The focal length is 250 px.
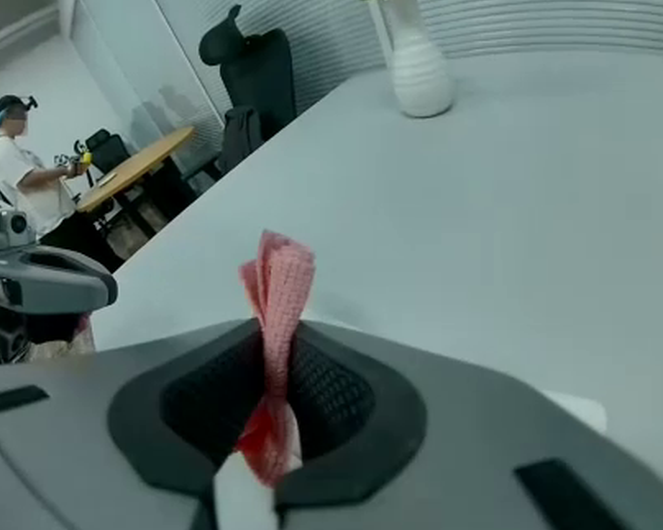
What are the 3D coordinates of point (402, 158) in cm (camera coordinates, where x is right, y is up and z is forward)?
(10.3, 14.2, 32.2)

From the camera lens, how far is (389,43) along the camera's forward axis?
0.594m

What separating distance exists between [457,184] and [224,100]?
1.444m

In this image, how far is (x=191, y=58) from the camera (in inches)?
37.15

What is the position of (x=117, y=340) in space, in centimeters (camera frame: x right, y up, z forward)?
(-26.3, -11.5, 25.2)

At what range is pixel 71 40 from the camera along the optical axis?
3.736ft

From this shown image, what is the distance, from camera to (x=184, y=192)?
5.008ft

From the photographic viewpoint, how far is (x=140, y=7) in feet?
2.251

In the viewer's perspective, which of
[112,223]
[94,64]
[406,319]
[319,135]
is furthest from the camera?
[112,223]

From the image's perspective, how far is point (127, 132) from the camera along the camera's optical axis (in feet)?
7.468

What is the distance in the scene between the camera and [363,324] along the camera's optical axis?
0.200 metres

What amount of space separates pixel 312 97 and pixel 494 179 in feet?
3.143

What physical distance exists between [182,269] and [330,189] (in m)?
0.236

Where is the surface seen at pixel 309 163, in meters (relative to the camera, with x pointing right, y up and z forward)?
(-0.034, 0.173, 0.398)

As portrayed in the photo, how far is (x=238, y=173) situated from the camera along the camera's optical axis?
47.2 cm

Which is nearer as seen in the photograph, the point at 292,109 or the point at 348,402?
the point at 348,402

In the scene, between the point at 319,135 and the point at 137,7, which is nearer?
the point at 319,135

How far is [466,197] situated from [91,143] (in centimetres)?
388.6

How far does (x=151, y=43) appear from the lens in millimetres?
921

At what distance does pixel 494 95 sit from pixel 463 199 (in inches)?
11.62

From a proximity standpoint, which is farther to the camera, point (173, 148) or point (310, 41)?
point (173, 148)

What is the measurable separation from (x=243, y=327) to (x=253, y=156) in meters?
0.514

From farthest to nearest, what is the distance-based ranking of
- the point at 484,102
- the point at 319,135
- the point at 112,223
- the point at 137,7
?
the point at 112,223, the point at 137,7, the point at 319,135, the point at 484,102
